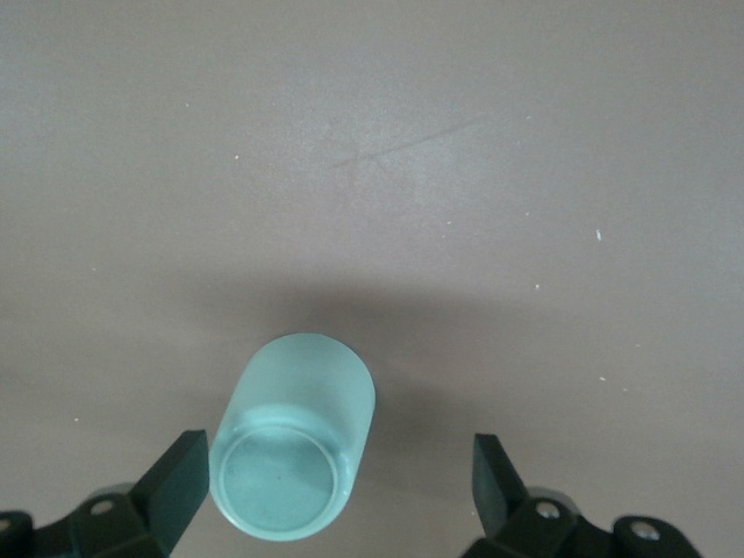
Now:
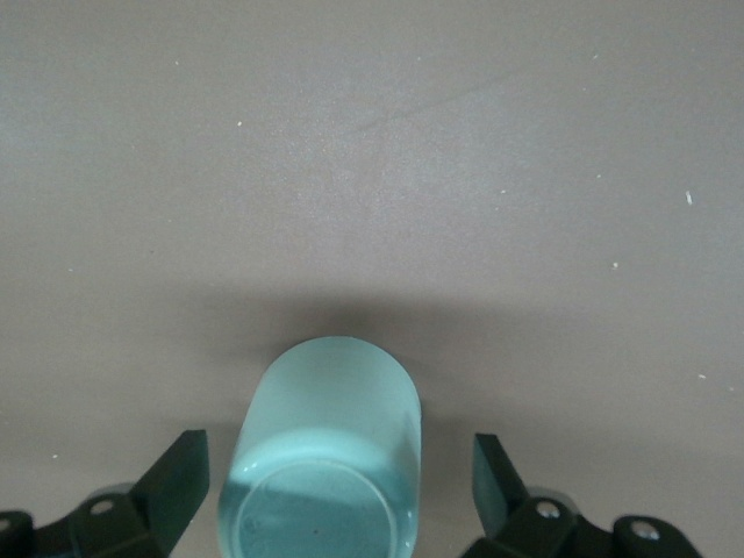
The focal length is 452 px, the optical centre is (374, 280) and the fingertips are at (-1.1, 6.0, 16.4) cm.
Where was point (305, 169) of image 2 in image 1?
[289, 196]
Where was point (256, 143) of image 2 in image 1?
[250, 174]
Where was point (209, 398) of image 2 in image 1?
[204, 377]
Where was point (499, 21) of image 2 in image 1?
[451, 84]
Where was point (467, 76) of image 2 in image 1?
[424, 127]
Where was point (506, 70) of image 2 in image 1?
[455, 124]
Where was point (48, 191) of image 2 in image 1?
[76, 203]
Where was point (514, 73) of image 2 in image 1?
[462, 127]
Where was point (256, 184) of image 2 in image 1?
[248, 207]
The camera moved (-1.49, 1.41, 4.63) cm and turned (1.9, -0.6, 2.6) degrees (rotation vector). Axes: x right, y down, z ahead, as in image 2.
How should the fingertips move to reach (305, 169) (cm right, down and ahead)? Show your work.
Match in image 1: (289, 196)
Lens distortion: small
With the camera's turn undone = (289, 196) rotated by (-1.9, 0.6, -2.6) degrees = (291, 215)
Disparity in y = 215 − 169 = 46 px
Pixels from centre = 215 − 280 = -65 px
Depth = (focal length × move down − pixels from centre × move ahead) ÷ disparity = (452 × 1.41 − (-65) × 4.63) ÷ 46 = (637.32 − (-300.95)) ÷ 46 = 938.27 ÷ 46 = 20.4 cm
Right of the camera = (x − centre x) × depth ÷ focal length = (305 − 374) × 20.4 ÷ 452 = -3.1 cm
Down from the camera = (y − centre y) × depth ÷ focal length = (169 − 280) × 20.4 ÷ 452 = -5.0 cm
From the fingertips = (right, down, depth) − fingertips = (-3.1, -5.0, 20.4) − (-1.1, 6.0, 16.4) = (-2.0, -11.0, 4.0) cm
Is that point where the fingertips would close? no
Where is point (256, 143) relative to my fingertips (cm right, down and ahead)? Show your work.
Match in image 1: (250, 174)
Lens distortion: small
With the camera's turn undone = (250, 174) rotated by (-1.9, 0.6, -2.6) degrees = (252, 196)
Disparity in y = 196 − 143 = 53 px
Pixels from centre = 196 − 280 = -84 px
Depth = (focal length × move down − pixels from centre × move ahead) ÷ disparity = (452 × 1.41 − (-84) × 4.63) ÷ 53 = (637.32 − (-388.92)) ÷ 53 = 1026.24 ÷ 53 = 19.4 cm
Right of the camera = (x − centre x) × depth ÷ focal length = (256 − 374) × 19.4 ÷ 452 = -5.1 cm
Down from the camera = (y − centre y) × depth ÷ focal length = (143 − 280) × 19.4 ÷ 452 = -5.9 cm
From the fingertips = (right, down, depth) − fingertips = (-5.1, -5.9, 19.4) − (-1.1, 6.0, 16.4) = (-4.0, -11.9, 3.0) cm
Is that point where the fingertips would close? no
